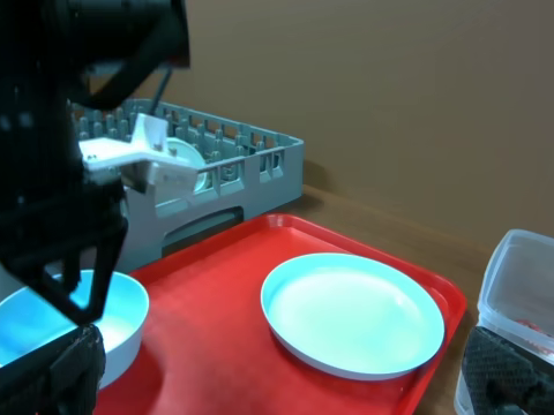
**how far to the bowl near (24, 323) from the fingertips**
Estimated at 310 millimeters.

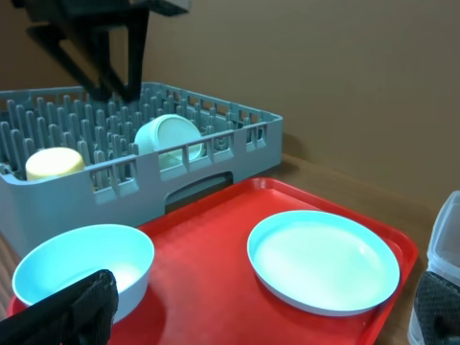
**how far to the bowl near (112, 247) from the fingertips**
Estimated at 307 millimeters.

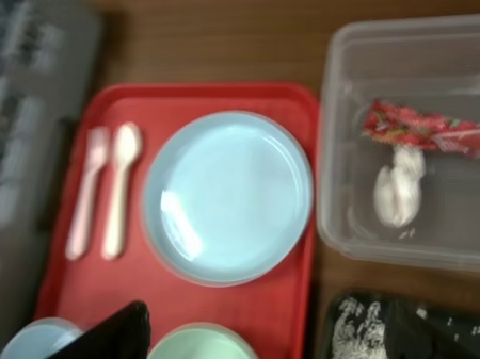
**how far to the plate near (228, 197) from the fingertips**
Estimated at 287 millimeters.

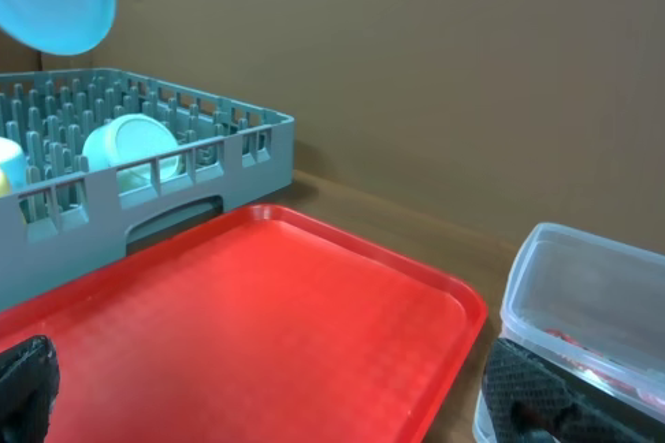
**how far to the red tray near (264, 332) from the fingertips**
Estimated at 292 millimeters.

